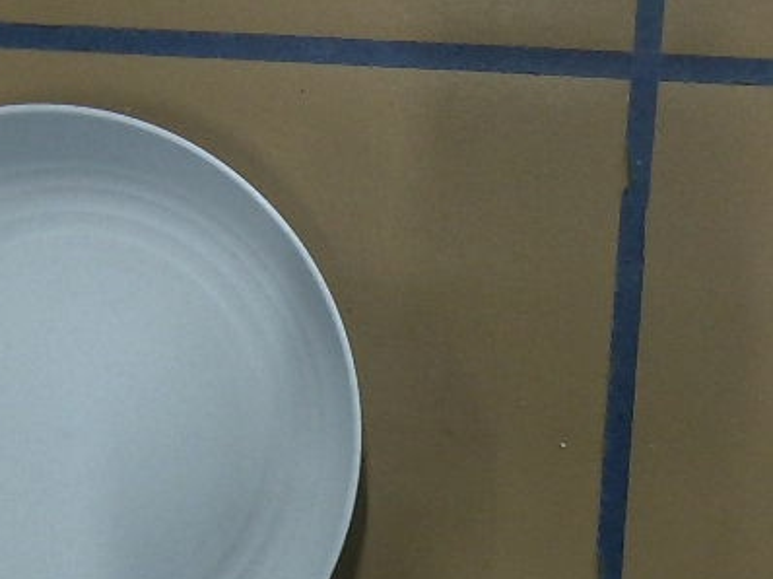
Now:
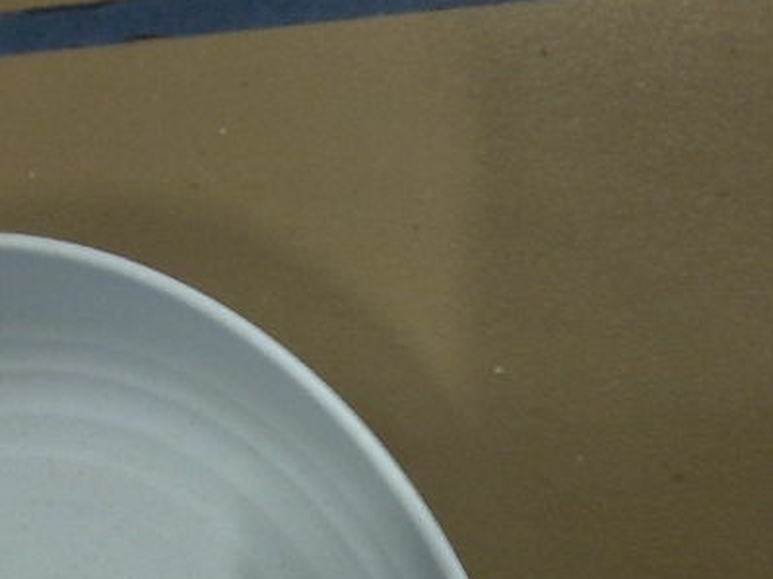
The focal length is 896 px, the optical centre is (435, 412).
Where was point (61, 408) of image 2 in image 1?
[75, 241]
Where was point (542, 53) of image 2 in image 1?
[332, 90]
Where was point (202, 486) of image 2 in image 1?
[149, 286]
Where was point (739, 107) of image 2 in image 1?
[419, 129]
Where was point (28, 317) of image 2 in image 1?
[66, 192]
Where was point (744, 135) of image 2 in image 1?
[421, 142]
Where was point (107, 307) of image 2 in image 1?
[109, 191]
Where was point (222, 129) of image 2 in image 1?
[169, 106]
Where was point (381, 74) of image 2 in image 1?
[253, 90]
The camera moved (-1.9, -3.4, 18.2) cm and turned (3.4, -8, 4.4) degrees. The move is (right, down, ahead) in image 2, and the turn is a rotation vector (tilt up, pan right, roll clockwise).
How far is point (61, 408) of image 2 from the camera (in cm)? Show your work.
Same point in image 1: (75, 241)
Lens distortion: small
Without the rotation = (75, 241) rotated by (-3.4, 8, -4.4) degrees = (206, 324)
Disparity in x = 206 - 61 = 145 px
Pixels from centre = 206 - 435 = -229 px
Depth = (focal length * move right - pixels from centre * move ahead) / disparity = (896 * (-1.9) - (-229) * 18.2) / 145 = (-1702.4 - (-4167.8)) / 145 = 2465.4 / 145 = 17.0 cm
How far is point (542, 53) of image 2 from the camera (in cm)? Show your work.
Same point in image 1: (332, 90)
Lens distortion: small
Without the rotation = (332, 90) rotated by (-3.4, 8, -4.4) degrees = (437, 155)
Disparity in x = 437 - 542 = -105 px
Pixels from centre = 437 - 435 = 2 px
Depth = (focal length * move right - pixels from centre * move ahead) / disparity = (896 * (-1.9) - 2 * 18.2) / (-105) = (-1702.4 - 36.4) / (-105) = -1738.8 / (-105) = 16.6 cm
